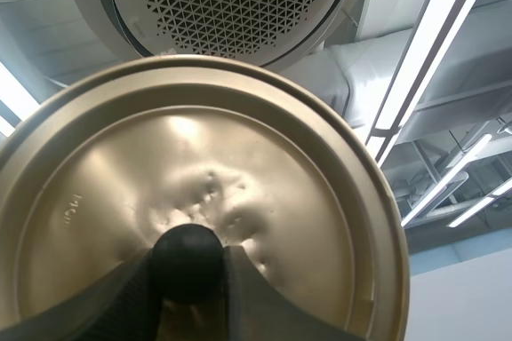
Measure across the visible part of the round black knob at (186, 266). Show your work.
Physical size ~ 2.9 cm
Edge pixels: (186, 224), (186, 303)
Size in pixels = 303 - 224 = 79 px
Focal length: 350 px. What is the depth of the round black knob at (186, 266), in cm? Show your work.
Depth = focal length * physical size / size in pixels = 350 * 2.9 / 79 = 12.8 cm
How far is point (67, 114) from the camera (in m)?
0.139
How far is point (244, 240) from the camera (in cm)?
14.2
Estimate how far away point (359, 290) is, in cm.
14.0
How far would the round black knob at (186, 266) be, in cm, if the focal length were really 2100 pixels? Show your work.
Depth = focal length * physical size / size in pixels = 2100 * 2.9 / 79 = 77.1 cm
